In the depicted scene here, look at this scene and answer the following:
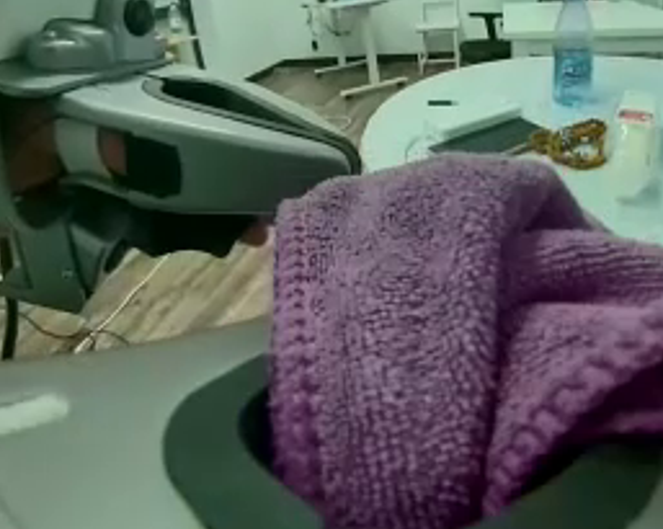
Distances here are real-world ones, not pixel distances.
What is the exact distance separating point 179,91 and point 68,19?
59mm

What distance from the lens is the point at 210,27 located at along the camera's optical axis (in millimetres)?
3337

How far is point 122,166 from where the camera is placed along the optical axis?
0.438 feet

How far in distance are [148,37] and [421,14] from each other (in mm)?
3918

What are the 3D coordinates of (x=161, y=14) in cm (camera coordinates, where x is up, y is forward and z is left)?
(211.1, 307.0, 170.5)

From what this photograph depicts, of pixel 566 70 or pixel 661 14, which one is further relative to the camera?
pixel 661 14

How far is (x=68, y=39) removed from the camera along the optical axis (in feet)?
0.43

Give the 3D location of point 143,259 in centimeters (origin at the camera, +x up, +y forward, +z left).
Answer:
(-1.7, 180.1, 83.6)

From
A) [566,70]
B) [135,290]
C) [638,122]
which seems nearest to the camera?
[638,122]

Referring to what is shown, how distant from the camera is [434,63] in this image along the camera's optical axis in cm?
339.2

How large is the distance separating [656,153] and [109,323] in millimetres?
1694

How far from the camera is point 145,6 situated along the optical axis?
0.15 metres

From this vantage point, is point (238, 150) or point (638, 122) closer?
point (238, 150)

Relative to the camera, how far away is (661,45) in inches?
27.46

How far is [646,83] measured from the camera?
1.731 feet

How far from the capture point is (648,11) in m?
0.84

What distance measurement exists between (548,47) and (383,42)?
3.24 m

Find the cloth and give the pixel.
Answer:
[517, 308]
